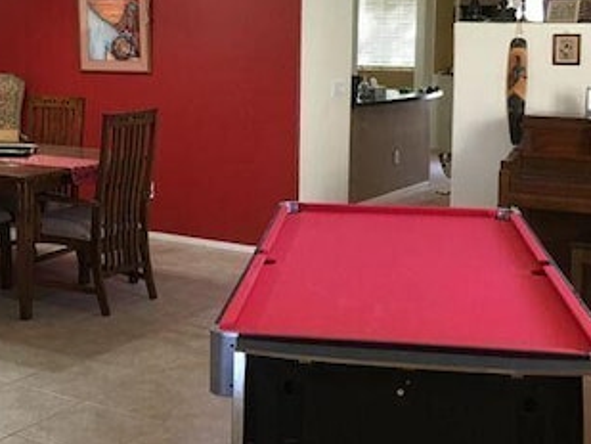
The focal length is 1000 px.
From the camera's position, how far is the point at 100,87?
6.87m

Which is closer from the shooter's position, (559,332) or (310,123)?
(559,332)

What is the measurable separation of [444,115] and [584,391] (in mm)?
9582

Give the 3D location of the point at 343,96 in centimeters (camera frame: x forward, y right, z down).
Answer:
(657, 31, -82)

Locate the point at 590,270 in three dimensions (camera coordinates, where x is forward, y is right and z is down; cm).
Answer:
(493, 136, 22)

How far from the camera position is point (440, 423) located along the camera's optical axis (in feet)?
7.18

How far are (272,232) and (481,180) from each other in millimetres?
2839

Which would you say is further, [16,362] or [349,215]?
[16,362]

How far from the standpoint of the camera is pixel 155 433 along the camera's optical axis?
3.58m

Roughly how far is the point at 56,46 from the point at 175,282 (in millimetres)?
2312

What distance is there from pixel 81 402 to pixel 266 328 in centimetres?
185

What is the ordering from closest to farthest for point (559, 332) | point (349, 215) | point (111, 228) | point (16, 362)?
1. point (559, 332)
2. point (349, 215)
3. point (16, 362)
4. point (111, 228)

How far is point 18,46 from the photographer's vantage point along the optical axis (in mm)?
7154

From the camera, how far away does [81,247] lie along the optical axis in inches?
194

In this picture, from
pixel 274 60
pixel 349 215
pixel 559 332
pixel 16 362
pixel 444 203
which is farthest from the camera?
pixel 444 203

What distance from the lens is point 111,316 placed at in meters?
4.95

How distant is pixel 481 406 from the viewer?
2.17 meters

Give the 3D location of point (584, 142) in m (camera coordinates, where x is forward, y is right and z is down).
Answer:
(5.05, 1.39, -0.39)

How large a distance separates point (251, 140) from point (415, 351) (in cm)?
436

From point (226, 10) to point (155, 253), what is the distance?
161 centimetres

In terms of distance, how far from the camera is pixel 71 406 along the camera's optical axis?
12.4ft

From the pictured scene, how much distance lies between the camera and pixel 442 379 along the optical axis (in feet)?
7.07
